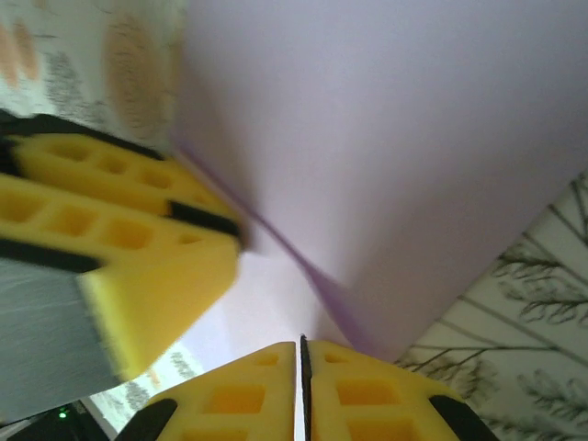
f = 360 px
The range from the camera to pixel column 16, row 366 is 7.8 centimeters.
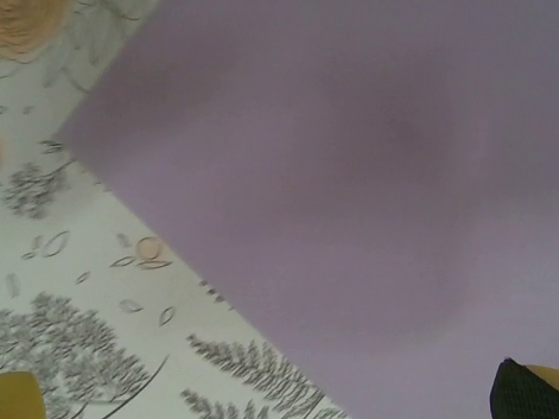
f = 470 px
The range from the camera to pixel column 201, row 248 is 14.3 centimeters.
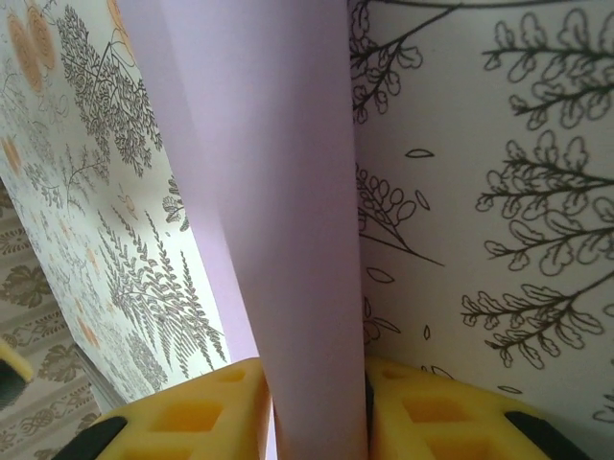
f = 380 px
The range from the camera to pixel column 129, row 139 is 14.3 centimeters.
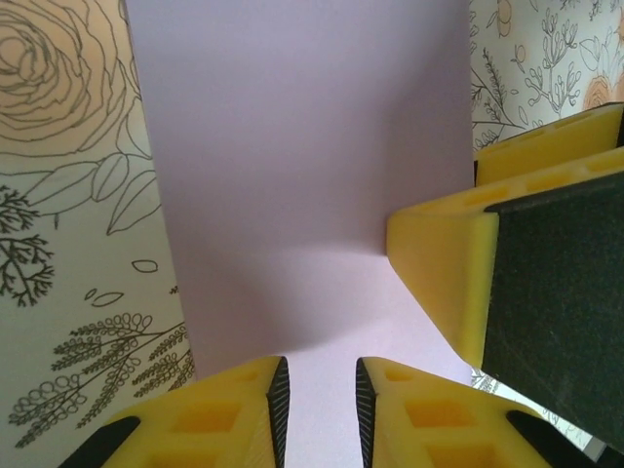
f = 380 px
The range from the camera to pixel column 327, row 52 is 10.3 centimeters.
